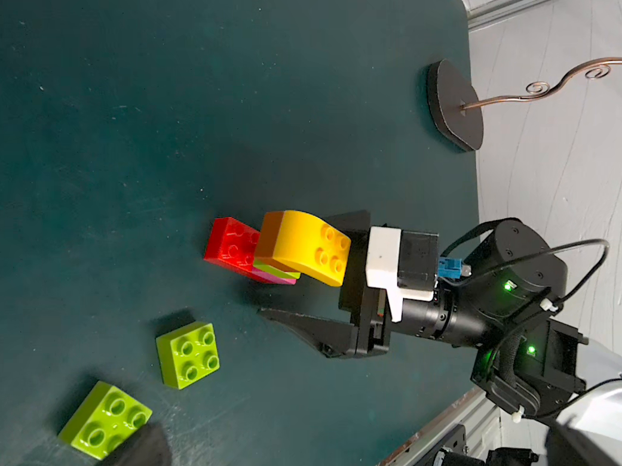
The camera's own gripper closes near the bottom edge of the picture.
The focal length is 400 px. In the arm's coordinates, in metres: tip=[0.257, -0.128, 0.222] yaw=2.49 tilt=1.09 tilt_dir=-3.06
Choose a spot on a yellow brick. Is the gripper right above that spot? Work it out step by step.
Yellow brick: pixel (305, 244)
Where the gripper would land: (40, 364)
Gap right in the image: about 0.103 m
Gap up in the image: about 0.064 m
Image right, in the arm's axes = (cos(yaw), sin(yaw)) = (cos(2.49), sin(2.49)) = (-0.795, 0.606)
Image up, in the arm's axes = (-sin(yaw), cos(yaw)) = (-0.606, -0.795)
Move = gap right * image right + gap up * image up = 0.103 * (-0.795, 0.606) + 0.064 * (-0.606, -0.795) = (-0.121, 0.012) m
Target = tip + move = (0.257, -0.128) + (-0.121, 0.012) = (0.136, -0.116) m
Length of the move = sqrt((-0.121)^2 + 0.012^2) = 0.122 m
Lined up (within 0.02 m)? 0.122 >= 0.02, so no
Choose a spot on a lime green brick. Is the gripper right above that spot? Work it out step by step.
Lime green brick: pixel (110, 416)
Where the gripper would land: (40, 364)
Gap right in the image: about 0.031 m
Gap up in the image: about -0.029 m
Image right, in the arm's axes = (cos(yaw), sin(yaw)) = (cos(2.49), sin(2.49)) = (-0.795, 0.606)
Image up, in the arm's axes = (-sin(yaw), cos(yaw)) = (-0.606, -0.795)
Move = gap right * image right + gap up * image up = 0.031 * (-0.795, 0.606) + (-0.029) * (-0.606, -0.795) = (-0.007, 0.042) m
Target = tip + move = (0.257, -0.128) + (-0.007, 0.042) = (0.250, -0.086) m
Length of the move = sqrt((-0.007)^2 + 0.042^2) = 0.043 m
Lined up (within 0.02 m)? 0.043 >= 0.02, so no
